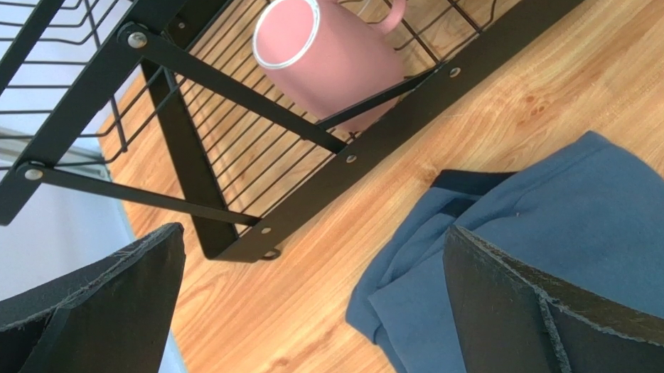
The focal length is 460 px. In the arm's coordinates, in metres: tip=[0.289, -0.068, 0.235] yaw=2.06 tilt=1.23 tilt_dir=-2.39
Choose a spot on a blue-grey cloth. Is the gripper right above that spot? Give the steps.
Blue-grey cloth: pixel (585, 214)
Going straight down, the gripper lands at: (502, 279)
Offset right in the image ≈ 0.060 m
Offset up in the image ≈ 0.034 m
Image right, in the arm's axes = (cos(yaw), sin(yaw)) = (cos(2.06), sin(2.06)) = (-0.470, 0.883)
Image up, in the arm's axes = (-sin(yaw), cos(yaw)) = (-0.883, -0.470)
Move = offset right * image right + offset up * image up = 0.060 * (-0.470, 0.883) + 0.034 * (-0.883, -0.470) = (-0.058, 0.037) m
Goal = tip + move = (0.289, -0.068) + (-0.058, 0.037) = (0.231, -0.031) m
Length of the move = sqrt((-0.058)^2 + 0.037^2) = 0.069 m
Lined up (within 0.02 m)? 0.069 >= 0.02, so no
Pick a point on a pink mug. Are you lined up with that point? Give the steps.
Pink mug: pixel (326, 57)
Going straight down, the gripper lands at: (502, 279)
Offset right in the image ≈ -0.070 m
Offset up in the image ≈ 0.141 m
Image right, in the arm's axes = (cos(yaw), sin(yaw)) = (cos(2.06), sin(2.06)) = (-0.470, 0.883)
Image up, in the arm's axes = (-sin(yaw), cos(yaw)) = (-0.883, -0.470)
Move = offset right * image right + offset up * image up = -0.070 * (-0.470, 0.883) + 0.141 * (-0.883, -0.470) = (-0.092, -0.128) m
Goal = tip + move = (0.289, -0.068) + (-0.092, -0.128) = (0.197, -0.196) m
Length of the move = sqrt((-0.092)^2 + (-0.128)^2) = 0.158 m
Lined up (within 0.02 m)? 0.158 >= 0.02, so no
